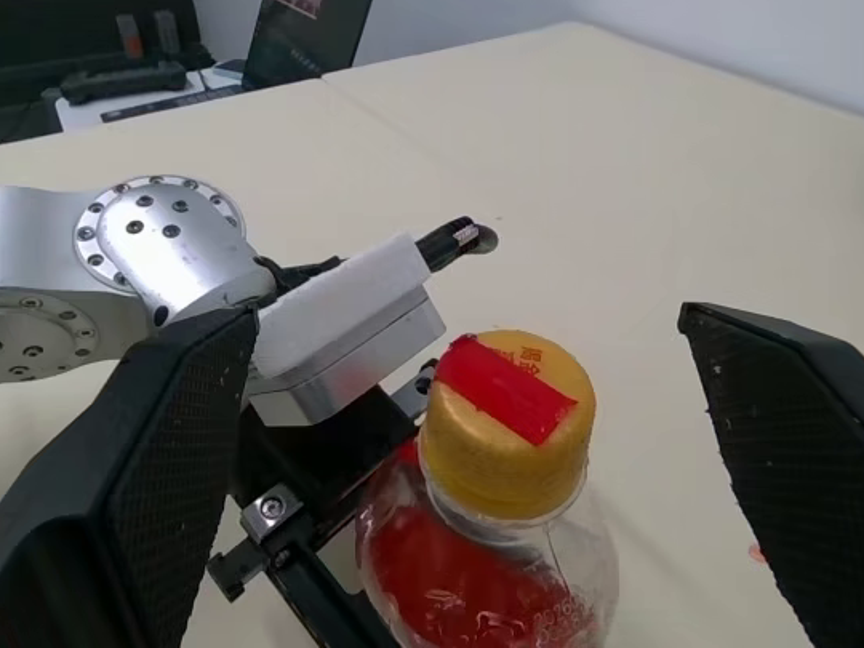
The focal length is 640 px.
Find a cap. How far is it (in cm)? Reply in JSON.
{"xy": [504, 471], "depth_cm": 10.9}
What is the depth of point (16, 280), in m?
0.18
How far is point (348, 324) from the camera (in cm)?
14.8
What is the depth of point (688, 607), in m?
0.23
